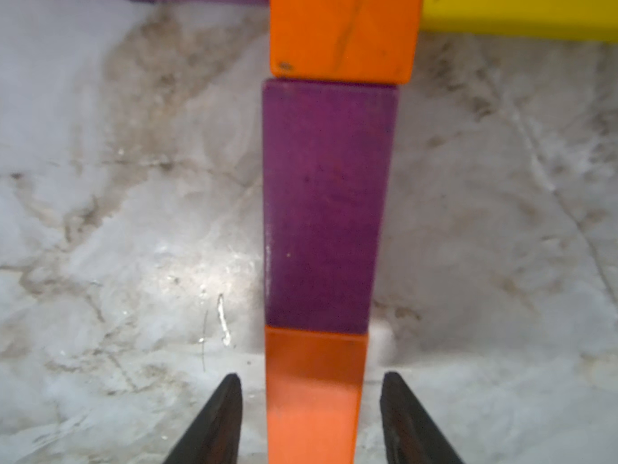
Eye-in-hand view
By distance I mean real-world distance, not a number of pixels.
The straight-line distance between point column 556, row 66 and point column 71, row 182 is thirteen centimetres.
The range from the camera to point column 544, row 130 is seven centimetres.
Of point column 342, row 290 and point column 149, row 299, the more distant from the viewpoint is point column 149, row 299.
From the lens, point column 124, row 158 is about eight centimetres away.
